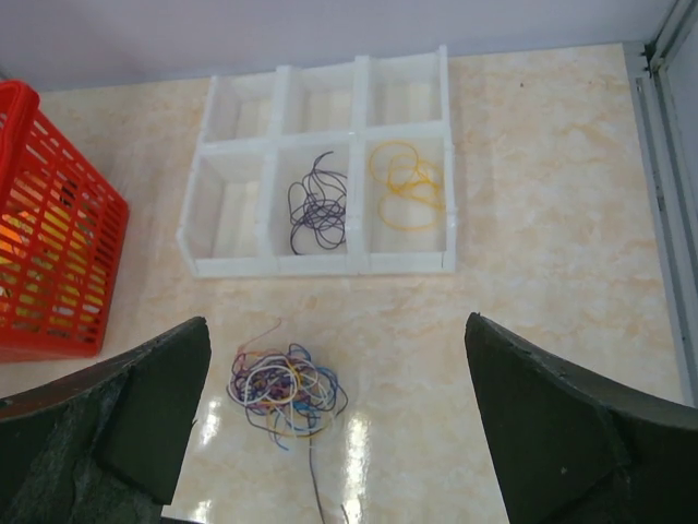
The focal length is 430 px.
Operator: The red basket at (63, 218) needs to end up where the white compartmented plastic tray at (269, 122) is; how far left/right, up/down and forward/back should it go by the camera's axes? In inches, please. Round it.
Robot: right by 10, up by 6 and forward by 2
Operator: Estimate the width of the white compartmented plastic tray at (269, 122): is it below 8 inches?
Robot: No.
